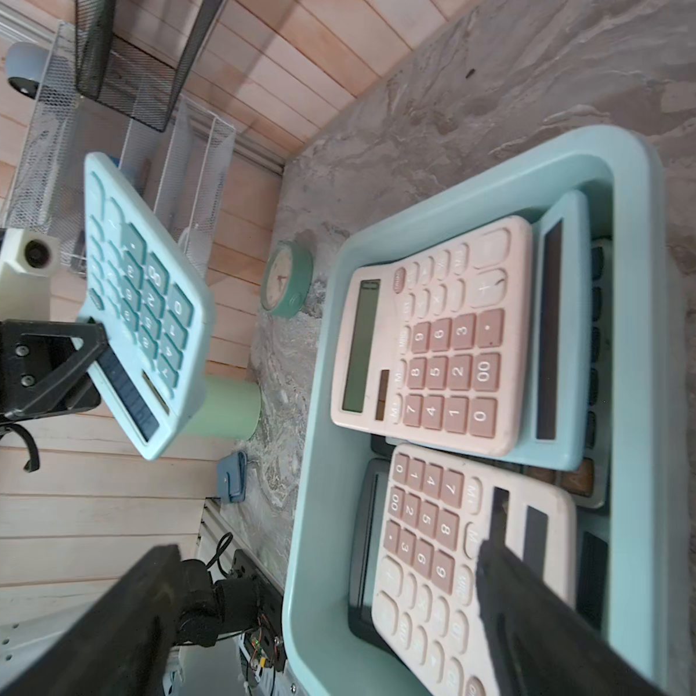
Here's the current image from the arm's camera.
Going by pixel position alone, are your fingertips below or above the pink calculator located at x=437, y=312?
In the picture, the fingertips are below the pink calculator located at x=437, y=312.
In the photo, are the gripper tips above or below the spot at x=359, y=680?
The gripper tips appear above the spot at x=359, y=680 in the photo.
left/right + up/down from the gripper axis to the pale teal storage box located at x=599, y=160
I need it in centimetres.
Go 11.1 cm right and 7.9 cm up.
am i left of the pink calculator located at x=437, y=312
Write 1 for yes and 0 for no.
1
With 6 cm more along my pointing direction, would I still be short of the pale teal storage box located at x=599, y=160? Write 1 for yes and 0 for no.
1
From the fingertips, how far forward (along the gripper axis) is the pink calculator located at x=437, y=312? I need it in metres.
About 0.164 m, forward only.
